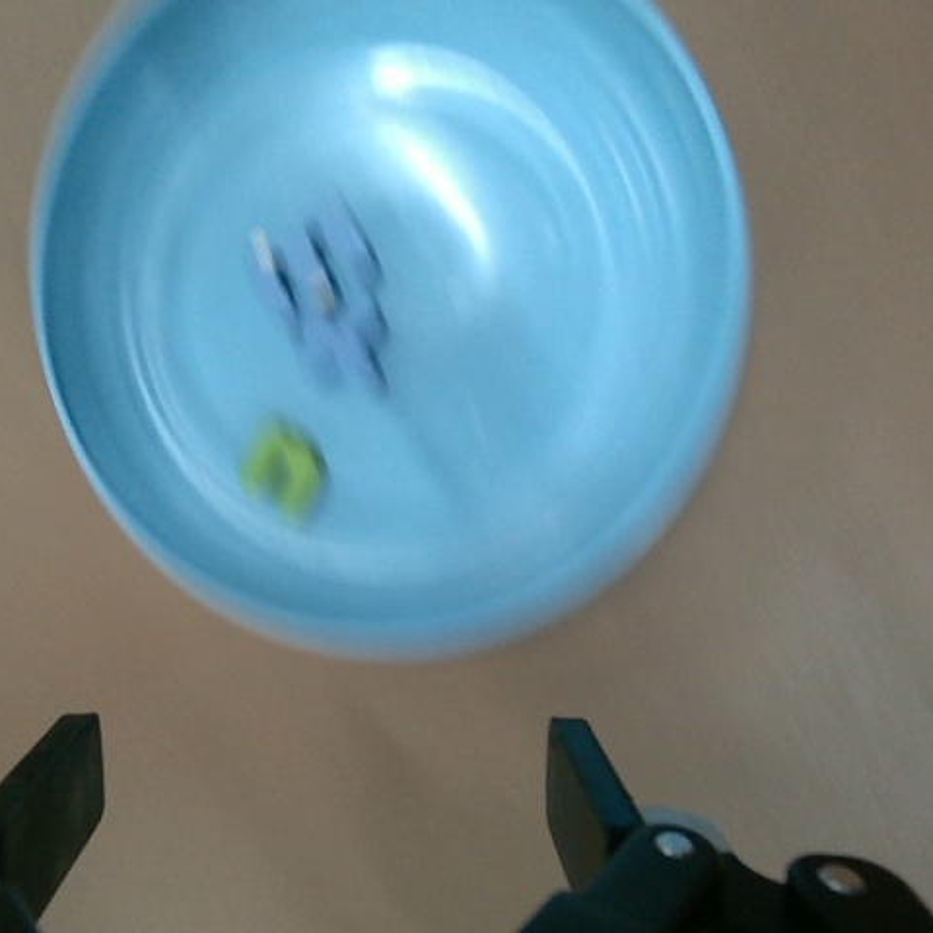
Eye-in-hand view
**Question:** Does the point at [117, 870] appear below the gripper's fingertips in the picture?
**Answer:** yes

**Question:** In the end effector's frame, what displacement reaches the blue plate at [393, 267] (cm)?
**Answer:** 1.7 cm right, 11.7 cm up and 6.5 cm forward

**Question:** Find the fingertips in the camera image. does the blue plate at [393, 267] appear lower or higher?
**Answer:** higher

